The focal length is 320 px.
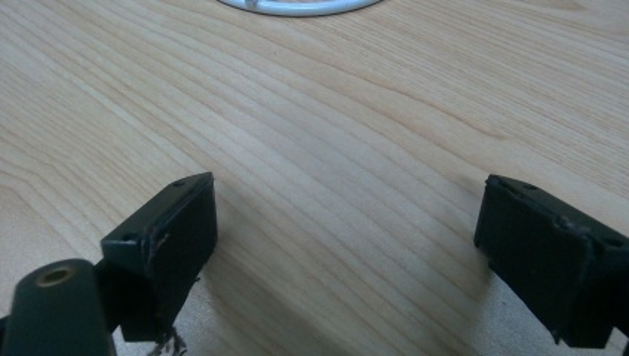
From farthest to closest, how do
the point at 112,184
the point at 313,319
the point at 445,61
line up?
1. the point at 445,61
2. the point at 112,184
3. the point at 313,319

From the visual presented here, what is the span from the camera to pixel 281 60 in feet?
0.469

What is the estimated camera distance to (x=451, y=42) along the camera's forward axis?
14.6 centimetres

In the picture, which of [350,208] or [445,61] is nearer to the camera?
[350,208]

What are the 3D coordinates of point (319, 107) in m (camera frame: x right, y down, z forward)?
(0.002, -0.028, 0.131)

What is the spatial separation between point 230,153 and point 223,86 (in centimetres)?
3.3

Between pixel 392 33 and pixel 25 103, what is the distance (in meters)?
0.163

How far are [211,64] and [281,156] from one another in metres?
0.058

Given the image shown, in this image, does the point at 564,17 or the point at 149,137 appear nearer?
the point at 149,137

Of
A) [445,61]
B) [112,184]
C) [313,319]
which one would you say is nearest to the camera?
[313,319]

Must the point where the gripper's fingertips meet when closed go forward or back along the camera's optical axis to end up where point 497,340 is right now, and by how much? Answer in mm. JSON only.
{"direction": "back", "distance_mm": 20}

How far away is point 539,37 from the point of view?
0.483 feet

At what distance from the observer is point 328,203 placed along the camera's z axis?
0.368 feet

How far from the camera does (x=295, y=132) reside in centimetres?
12.6

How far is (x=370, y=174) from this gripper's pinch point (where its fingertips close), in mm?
14

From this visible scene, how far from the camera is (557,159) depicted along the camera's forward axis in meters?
0.119

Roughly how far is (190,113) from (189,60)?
3.0 centimetres

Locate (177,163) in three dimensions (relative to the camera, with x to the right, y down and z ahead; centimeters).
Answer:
(-5.2, -0.5, 12.2)

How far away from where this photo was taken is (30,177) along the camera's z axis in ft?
0.401

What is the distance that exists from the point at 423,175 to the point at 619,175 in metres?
0.070

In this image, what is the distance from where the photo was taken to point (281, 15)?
0.508ft

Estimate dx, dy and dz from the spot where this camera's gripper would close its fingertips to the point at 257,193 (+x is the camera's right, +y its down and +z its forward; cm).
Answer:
(-2.9, -0.1, 0.3)

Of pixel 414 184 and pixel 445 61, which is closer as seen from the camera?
pixel 414 184

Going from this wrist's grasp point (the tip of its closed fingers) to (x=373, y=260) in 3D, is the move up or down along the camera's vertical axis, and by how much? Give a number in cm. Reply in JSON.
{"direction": "down", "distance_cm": 2.0}

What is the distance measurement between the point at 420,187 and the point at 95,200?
0.118 metres

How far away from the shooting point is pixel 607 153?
0.120 metres

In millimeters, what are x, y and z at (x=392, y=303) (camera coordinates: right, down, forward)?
(24, 39, 99)
